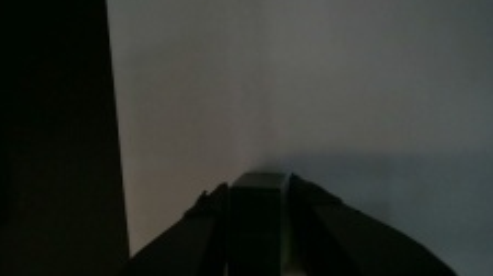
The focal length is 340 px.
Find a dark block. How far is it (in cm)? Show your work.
Location: (259, 242)
Edge pixels: (229, 241), (282, 244)
Span in the image = √((282 - 229)² + (244 - 241)²) = 53 px
Real span ≈ 1.9 cm
Distance = focal length × real span / span in the image = 340 × 1.9 / 53 = 12.2 cm
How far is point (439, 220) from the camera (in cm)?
14.7
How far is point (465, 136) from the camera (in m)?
0.143
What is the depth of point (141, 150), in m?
0.176
